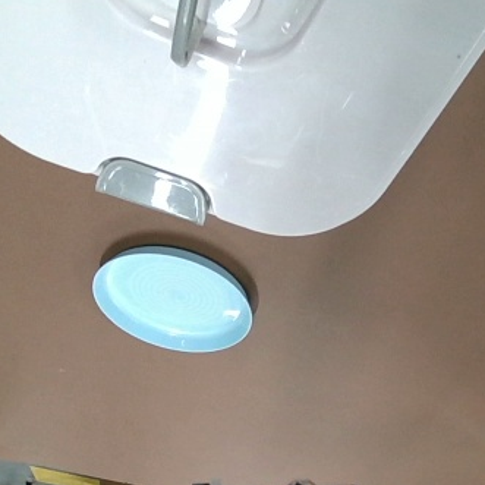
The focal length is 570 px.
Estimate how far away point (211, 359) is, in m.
0.762
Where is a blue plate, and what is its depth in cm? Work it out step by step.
Pixel: (170, 298)
Endpoints: (97, 273), (251, 324)
Size in the image = √((251 − 97)² + (324 − 273)²) = 162 px
Real size ≈ 18.1 cm
Distance = focal length × real size / size in the image = 570 × 18.1 / 162 = 63.7 cm
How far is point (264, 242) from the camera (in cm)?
56.5
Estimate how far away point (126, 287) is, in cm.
64.8
